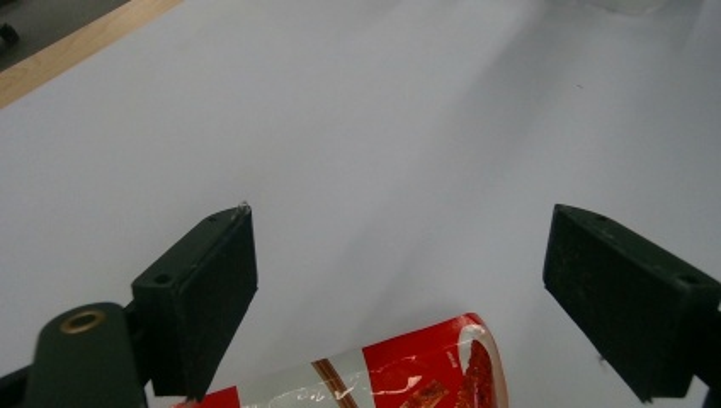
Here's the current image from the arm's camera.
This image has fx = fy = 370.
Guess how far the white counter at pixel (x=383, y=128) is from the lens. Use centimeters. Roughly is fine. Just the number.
25
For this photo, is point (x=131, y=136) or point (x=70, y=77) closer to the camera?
point (x=131, y=136)
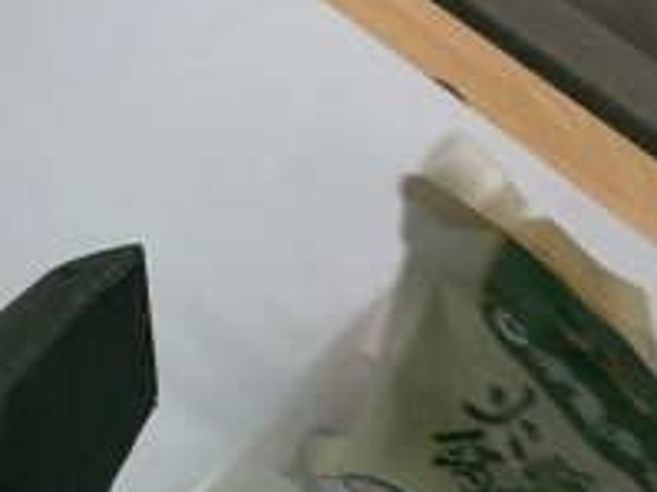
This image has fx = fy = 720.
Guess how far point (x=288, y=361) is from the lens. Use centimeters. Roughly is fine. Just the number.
32
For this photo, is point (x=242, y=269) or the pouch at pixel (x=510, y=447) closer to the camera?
pouch at pixel (x=510, y=447)
